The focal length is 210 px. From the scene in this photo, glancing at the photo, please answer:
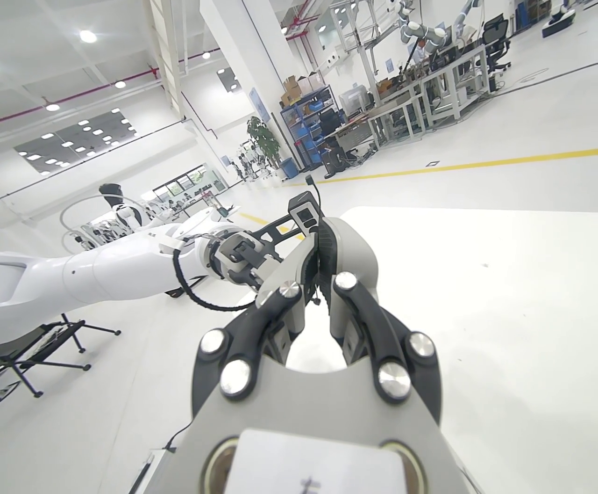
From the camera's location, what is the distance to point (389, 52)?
423.2 cm

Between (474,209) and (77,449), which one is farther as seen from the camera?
(77,449)

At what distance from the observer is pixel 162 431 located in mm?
1196

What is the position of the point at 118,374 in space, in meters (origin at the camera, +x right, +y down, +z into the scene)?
(-1.798, 1.305, 1.888)

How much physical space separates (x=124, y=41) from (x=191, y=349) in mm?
6877

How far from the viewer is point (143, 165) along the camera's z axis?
5782 mm

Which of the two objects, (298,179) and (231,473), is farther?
(298,179)

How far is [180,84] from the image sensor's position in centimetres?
586.8

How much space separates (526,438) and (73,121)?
8453 millimetres

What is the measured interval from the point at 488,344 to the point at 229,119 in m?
7.500

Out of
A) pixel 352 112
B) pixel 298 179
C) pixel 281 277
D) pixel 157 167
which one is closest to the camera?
pixel 281 277

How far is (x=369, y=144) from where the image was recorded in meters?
4.181

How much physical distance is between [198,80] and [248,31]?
2.770 m

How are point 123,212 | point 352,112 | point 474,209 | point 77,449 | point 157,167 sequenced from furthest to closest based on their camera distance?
point 157,167 > point 352,112 > point 123,212 > point 77,449 > point 474,209

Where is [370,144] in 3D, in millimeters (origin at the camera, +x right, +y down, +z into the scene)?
(1073, -1728, 4141)

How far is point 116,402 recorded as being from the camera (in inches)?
62.98

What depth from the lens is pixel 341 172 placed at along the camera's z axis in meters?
3.970

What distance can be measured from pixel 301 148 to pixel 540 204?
428.3 cm

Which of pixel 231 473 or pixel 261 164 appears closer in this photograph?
pixel 231 473

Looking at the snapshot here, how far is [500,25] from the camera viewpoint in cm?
363.2

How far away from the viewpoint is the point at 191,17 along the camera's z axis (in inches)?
183.97

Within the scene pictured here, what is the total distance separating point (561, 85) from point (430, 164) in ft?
6.201

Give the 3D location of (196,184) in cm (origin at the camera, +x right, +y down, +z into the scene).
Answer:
(-353.9, -138.2, 611.3)
